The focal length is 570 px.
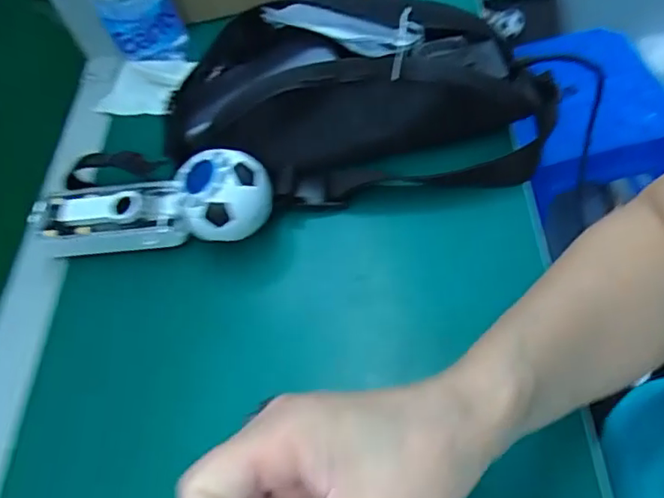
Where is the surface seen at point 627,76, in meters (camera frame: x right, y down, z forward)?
(0.486, -0.283, 0.905)

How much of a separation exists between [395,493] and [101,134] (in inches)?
18.25

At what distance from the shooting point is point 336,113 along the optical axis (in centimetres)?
41.8

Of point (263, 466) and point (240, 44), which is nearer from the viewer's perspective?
point (263, 466)

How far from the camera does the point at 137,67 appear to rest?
0.54 metres

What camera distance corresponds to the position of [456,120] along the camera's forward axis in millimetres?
423

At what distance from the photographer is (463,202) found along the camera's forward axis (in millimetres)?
417

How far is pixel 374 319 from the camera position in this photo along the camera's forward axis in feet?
1.22

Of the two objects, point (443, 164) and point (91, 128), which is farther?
point (91, 128)

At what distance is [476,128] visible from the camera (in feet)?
1.41

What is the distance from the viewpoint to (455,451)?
0.20 m

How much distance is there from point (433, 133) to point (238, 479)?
0.30 m

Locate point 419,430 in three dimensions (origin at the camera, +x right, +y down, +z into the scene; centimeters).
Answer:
(3.1, 6.4, 20.0)

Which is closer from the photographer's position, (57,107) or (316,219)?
(316,219)

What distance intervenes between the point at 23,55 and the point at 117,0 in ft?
1.51

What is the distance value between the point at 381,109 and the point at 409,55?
4.3 cm

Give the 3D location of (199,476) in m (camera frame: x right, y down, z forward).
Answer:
(-0.044, 0.077, 0.199)

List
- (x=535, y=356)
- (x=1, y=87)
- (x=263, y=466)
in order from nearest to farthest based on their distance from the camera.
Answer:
(x=263, y=466)
(x=535, y=356)
(x=1, y=87)

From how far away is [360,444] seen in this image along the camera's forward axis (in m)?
0.20

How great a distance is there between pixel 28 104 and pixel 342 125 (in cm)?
71.4

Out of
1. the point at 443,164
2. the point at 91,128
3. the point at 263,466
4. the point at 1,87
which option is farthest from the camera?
the point at 1,87

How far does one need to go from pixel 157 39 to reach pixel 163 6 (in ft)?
0.10

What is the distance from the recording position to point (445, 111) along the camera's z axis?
0.41 m
